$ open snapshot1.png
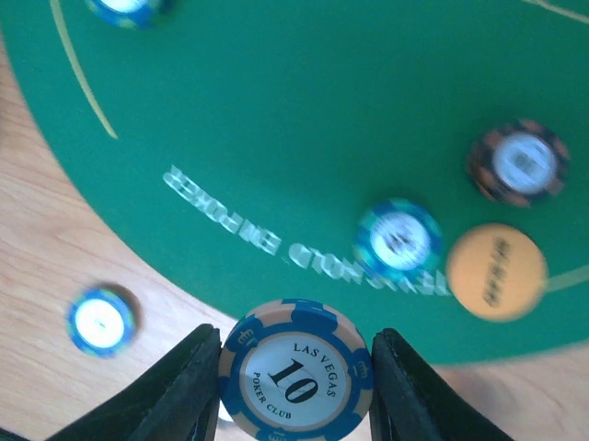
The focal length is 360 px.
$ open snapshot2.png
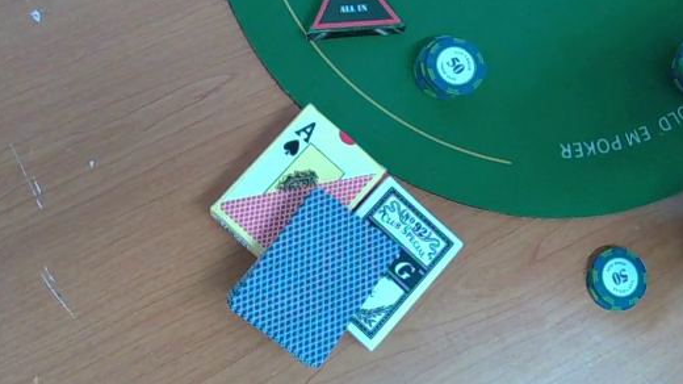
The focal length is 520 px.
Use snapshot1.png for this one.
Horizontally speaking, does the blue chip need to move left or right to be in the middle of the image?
left
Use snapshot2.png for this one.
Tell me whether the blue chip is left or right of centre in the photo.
right
